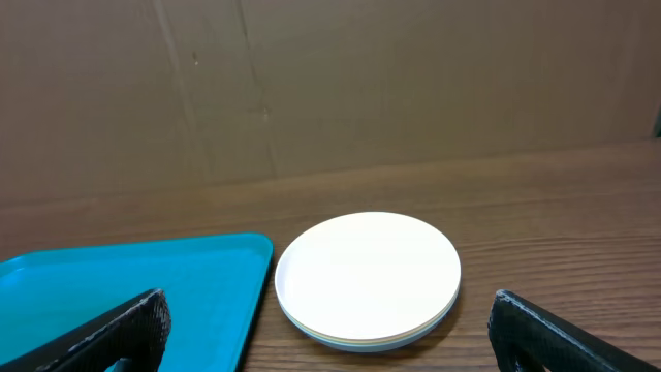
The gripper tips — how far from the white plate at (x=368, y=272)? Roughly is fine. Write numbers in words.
two hundred seventy-three millimetres
